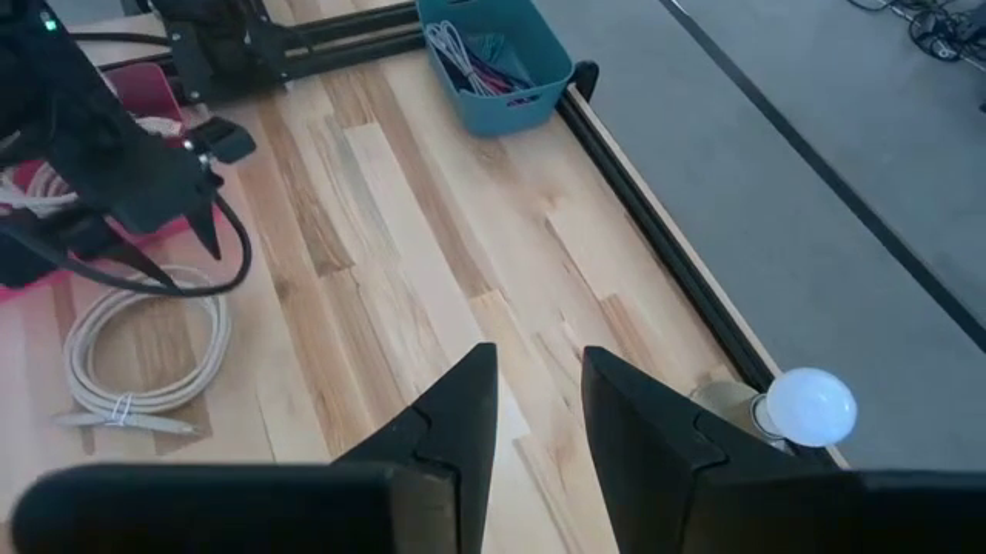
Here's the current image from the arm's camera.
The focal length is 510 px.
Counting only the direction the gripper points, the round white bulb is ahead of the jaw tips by 0.220 m.
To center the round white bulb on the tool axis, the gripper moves 0.225 m to the right and 0.161 m down.
